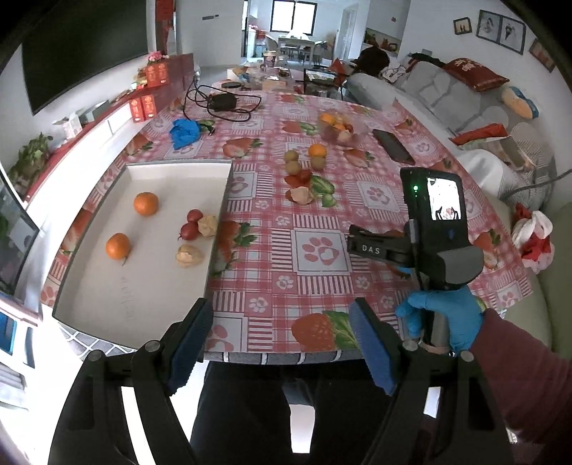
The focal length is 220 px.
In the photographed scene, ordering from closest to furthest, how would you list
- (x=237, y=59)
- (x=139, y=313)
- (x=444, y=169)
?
(x=139, y=313) < (x=444, y=169) < (x=237, y=59)

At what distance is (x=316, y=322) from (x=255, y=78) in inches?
46.57

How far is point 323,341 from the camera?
0.700ft

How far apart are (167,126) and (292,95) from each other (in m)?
0.45

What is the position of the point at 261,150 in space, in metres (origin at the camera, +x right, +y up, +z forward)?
(-0.039, 0.188, 0.411)

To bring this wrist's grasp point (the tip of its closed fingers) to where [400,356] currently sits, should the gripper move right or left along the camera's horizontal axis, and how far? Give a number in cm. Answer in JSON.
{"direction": "right", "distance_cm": 4.6}

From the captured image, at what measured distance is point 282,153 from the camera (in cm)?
41.1

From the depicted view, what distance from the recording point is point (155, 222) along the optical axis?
0.28 metres

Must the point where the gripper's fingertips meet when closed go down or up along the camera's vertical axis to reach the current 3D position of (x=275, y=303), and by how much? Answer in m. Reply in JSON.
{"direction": "down", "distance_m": 0.031}

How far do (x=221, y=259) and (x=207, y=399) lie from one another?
207mm

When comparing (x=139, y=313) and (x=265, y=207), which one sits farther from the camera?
(x=265, y=207)

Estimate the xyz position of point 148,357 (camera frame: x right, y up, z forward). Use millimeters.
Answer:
(-49, -42, 63)

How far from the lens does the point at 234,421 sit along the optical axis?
21.4cm

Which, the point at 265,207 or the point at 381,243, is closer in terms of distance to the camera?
the point at 381,243

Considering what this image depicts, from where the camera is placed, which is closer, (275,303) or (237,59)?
(275,303)

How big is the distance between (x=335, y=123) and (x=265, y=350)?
49.2 centimetres

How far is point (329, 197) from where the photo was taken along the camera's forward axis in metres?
0.34

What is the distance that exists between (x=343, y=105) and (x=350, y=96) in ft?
7.04

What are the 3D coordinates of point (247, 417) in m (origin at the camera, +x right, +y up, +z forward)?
(-0.044, -0.230, 0.222)

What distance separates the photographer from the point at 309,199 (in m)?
0.32

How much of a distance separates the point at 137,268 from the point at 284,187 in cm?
25.0

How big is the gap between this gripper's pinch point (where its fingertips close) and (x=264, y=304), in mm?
109

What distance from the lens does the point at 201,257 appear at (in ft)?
0.81

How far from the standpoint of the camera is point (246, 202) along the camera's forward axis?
0.32 metres

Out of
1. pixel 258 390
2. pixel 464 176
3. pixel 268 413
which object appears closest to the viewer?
pixel 268 413

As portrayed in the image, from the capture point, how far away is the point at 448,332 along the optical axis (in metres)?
0.17

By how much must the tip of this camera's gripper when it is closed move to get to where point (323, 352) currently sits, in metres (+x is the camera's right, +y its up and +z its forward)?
(0.045, -0.078, 0.076)
